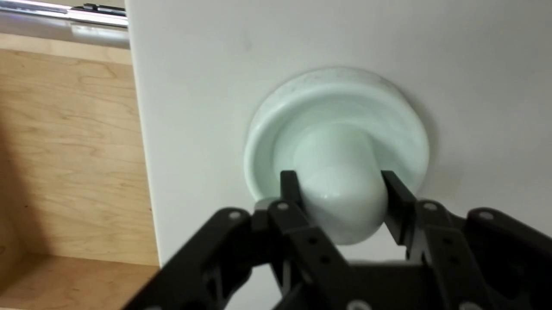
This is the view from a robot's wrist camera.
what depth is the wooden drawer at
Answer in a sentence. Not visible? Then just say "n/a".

The image puts the wooden drawer at a depth of 394 millimeters.

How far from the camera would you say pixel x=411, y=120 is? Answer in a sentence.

Relative to the camera, pixel x=411, y=120 sits at a depth of 154 millimeters.

